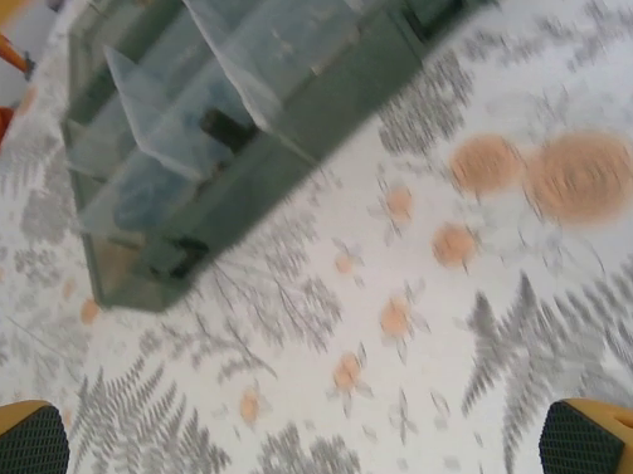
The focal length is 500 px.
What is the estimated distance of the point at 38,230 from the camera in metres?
0.471

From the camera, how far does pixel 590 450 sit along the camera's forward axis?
8.1cm

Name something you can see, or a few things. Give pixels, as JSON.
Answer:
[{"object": "box", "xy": [251, 133]}]

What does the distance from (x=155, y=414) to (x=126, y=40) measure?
10.61 inches

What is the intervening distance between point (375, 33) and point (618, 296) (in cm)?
14.8

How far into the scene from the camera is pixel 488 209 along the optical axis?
221 millimetres

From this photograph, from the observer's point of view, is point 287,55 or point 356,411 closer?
point 356,411

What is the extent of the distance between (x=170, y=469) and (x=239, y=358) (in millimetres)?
79

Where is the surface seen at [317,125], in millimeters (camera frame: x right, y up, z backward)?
(0, 57, -255)

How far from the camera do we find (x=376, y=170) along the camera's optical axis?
26.2 centimetres

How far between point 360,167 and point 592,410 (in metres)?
0.197

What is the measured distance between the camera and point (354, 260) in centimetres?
25.3

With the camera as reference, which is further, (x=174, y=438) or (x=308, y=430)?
(x=174, y=438)

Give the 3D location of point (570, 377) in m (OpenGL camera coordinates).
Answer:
(0.094, -0.052, -0.184)

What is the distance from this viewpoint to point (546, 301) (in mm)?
196

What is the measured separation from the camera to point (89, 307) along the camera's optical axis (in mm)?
380

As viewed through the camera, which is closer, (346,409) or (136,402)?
(346,409)

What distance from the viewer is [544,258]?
202 mm
